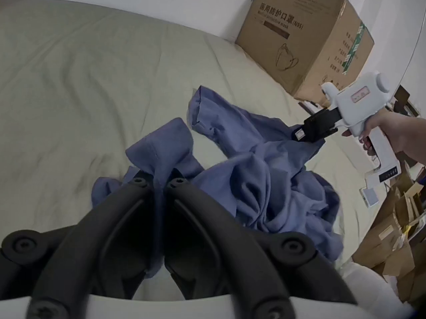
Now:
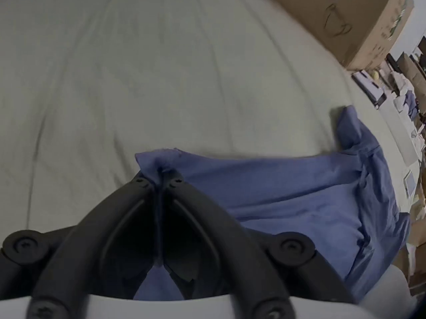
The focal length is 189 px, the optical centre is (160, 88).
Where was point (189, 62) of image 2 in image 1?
[143, 56]
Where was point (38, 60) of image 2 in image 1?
[45, 34]
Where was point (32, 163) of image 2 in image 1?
[24, 71]
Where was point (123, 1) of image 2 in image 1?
[112, 21]
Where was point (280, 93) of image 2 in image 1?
[208, 86]
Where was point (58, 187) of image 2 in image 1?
[35, 83]
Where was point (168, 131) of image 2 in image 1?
[113, 77]
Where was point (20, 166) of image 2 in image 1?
[16, 71]
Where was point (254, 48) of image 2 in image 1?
[198, 62]
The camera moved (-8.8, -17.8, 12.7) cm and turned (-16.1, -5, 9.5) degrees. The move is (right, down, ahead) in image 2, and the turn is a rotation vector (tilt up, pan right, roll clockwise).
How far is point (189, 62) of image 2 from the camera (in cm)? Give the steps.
In image 1: (143, 56)
Lens distortion: small
With the camera's turn undone = (143, 56) rotated by (16.1, 5, -9.5) degrees = (149, 0)
Parallax in y = 0 - 62 = -62 px
Pixels from centre = 0 - 88 = -88 px
Depth = (focal length × move down - pixels from centre × move ahead) / parallax = (189 × (-17.8) - (-88) × 12.7) / (-62) = (-3364.2 - (-1117.6)) / (-62) = -2246.6 / (-62) = 36.2 cm
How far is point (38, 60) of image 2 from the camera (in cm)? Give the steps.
In image 1: (45, 34)
Lens distortion: too large to triangulate
Depth ≈ 31.9 cm
